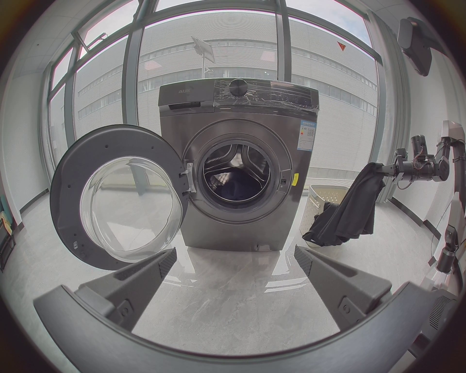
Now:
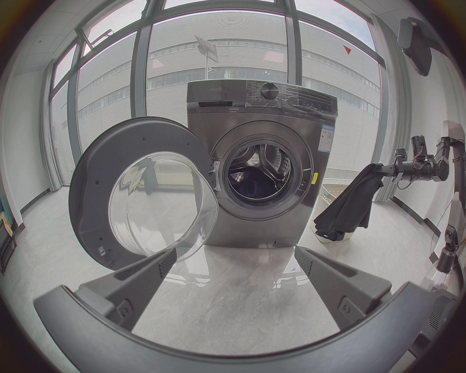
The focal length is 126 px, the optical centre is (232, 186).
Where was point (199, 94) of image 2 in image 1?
[170, 97]
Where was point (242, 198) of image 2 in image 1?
[221, 200]
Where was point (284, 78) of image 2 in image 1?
[275, 77]
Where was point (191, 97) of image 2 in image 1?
[161, 101]
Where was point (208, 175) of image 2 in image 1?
[177, 177]
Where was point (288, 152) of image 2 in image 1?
[262, 152]
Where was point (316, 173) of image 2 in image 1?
[296, 174]
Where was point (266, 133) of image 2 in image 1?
[238, 133]
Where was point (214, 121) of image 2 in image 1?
[184, 123]
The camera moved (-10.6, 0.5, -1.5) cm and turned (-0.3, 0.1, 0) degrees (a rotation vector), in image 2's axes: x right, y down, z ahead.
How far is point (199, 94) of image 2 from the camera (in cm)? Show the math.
Same point in image 1: (170, 97)
Lens distortion: too large to triangulate
Depth ≈ 36.9 cm
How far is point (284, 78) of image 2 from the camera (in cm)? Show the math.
Same point in image 1: (275, 77)
Lens distortion: too large to triangulate
Depth ≈ 88.1 cm
